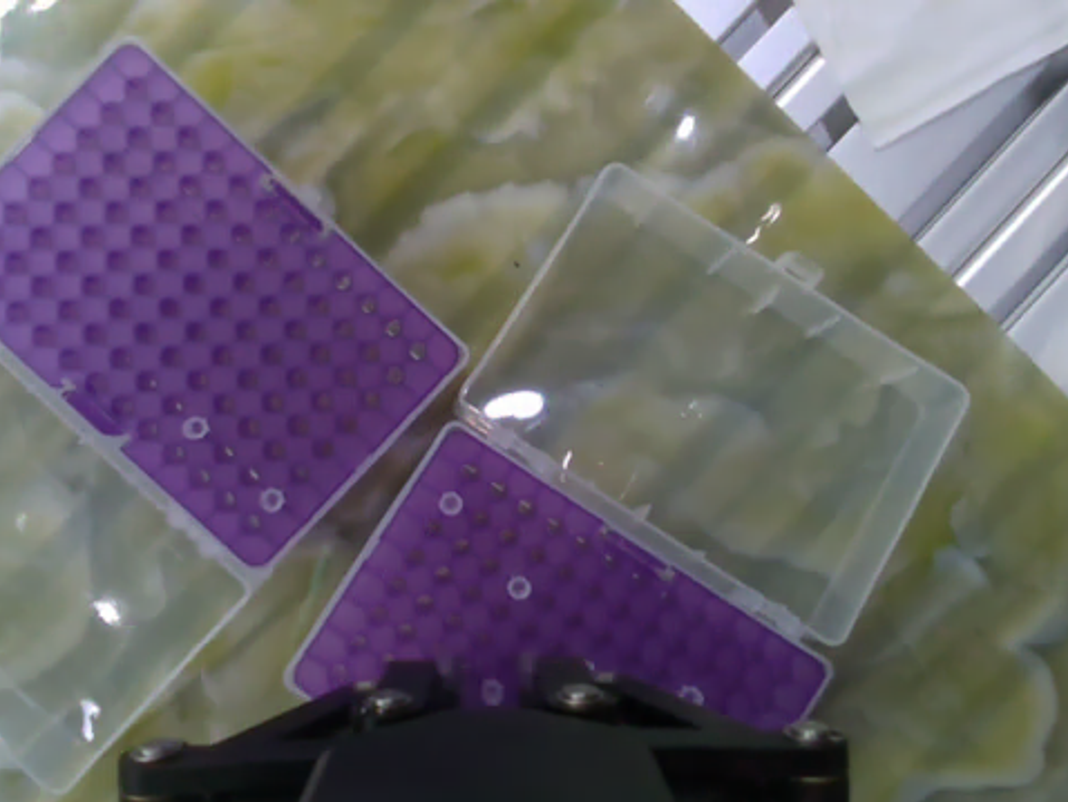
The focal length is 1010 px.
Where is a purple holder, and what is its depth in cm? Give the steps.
Pixel: (186, 302)
Edge pixels: (20, 150), (364, 469)
Size in the image = sqrt((364 - 20)^2 + (469 - 150)^2) = 469 px
Actual size ≈ 12.1 cm
Depth = focal length * actual size / size in the image = 1010 * 12.1 / 469 = 26.1 cm
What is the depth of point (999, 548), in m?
0.318
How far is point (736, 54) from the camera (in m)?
0.316
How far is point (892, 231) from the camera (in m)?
0.317
